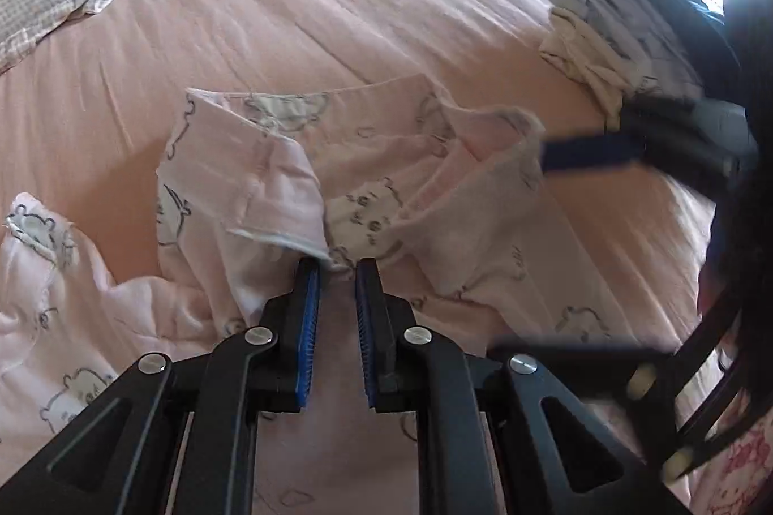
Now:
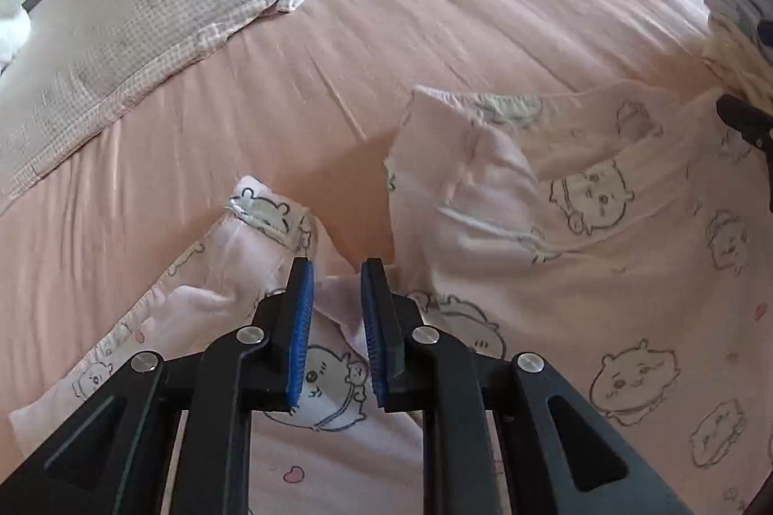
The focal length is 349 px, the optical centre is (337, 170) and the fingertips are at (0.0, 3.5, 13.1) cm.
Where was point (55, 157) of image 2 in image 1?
out of view
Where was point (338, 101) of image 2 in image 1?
[114, 108]
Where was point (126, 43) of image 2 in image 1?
out of view
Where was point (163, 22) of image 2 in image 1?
out of view
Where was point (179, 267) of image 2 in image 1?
out of view
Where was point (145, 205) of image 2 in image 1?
out of view
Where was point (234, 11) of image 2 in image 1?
[43, 14]
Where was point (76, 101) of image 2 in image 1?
out of view
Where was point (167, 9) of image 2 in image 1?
out of view
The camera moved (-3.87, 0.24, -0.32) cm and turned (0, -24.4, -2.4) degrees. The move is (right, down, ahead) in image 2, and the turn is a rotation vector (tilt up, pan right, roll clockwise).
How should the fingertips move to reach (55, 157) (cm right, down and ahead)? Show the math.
In image 1: out of view, so can't triangulate
Depth ≈ 21.7 cm
Right of the camera ≈ -23.2 cm
Down from the camera ≈ -1.1 cm
From the fingertips = (right, down, depth) - fingertips = (-23.2, -1.1, 21.7) - (0.0, 3.5, 13.1) = (-23.2, -4.6, 8.6) cm
Between the fingers? no
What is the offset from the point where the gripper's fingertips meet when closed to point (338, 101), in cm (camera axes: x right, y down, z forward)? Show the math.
In image 1: (114, 108)
Lens distortion: too large to triangulate
Depth ≈ 17.8 cm
Right of the camera = (x - centre x) · depth / focal length = (338 - 337) · 17.8 / 349 = 0.1 cm
Down from the camera = (y - centre y) · depth / focal length = (101 - 170) · 17.8 / 349 = -3.5 cm
From the fingertips = (right, down, depth) - fingertips = (0.1, -3.5, 17.8) - (0.0, 3.5, 13.1) = (0.1, -7.0, 4.7) cm
Between the fingers? no
